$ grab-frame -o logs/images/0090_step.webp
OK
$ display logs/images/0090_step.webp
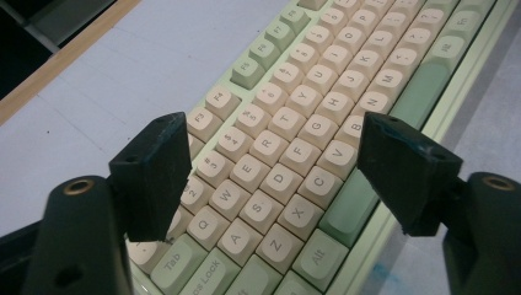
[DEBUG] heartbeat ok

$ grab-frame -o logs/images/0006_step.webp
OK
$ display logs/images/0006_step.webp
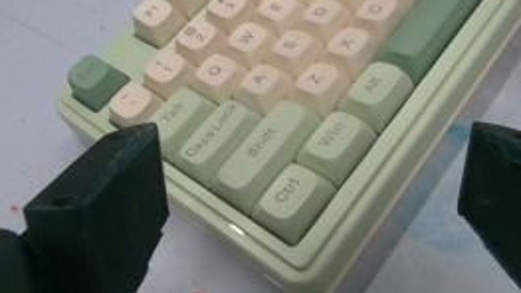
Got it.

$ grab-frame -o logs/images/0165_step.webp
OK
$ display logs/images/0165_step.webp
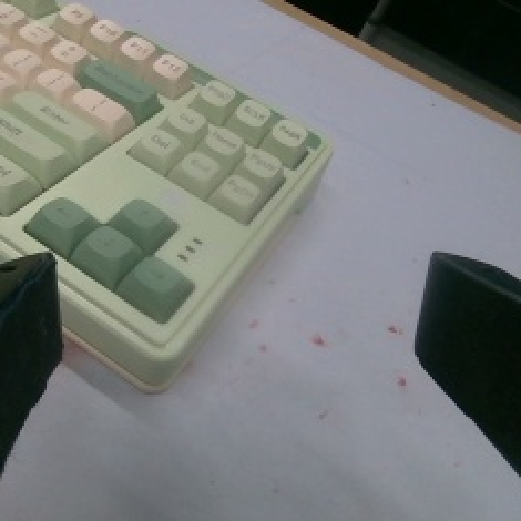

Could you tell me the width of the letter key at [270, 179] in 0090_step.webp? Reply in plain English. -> Maybe 1.6 centimeters.
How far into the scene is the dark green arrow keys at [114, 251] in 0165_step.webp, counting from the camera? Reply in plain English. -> Its depth is about 15.4 centimeters.
